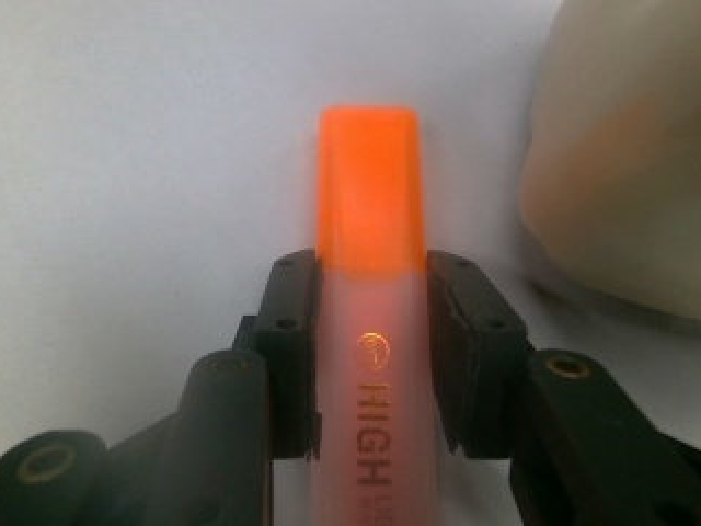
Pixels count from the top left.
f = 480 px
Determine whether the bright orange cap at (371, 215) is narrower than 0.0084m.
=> no
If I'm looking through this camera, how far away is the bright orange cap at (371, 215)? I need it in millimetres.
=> Approximately 86mm.
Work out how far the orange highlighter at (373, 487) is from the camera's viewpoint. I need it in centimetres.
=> Estimated at 7.4cm.
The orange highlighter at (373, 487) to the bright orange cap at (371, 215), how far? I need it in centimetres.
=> ~4.5cm
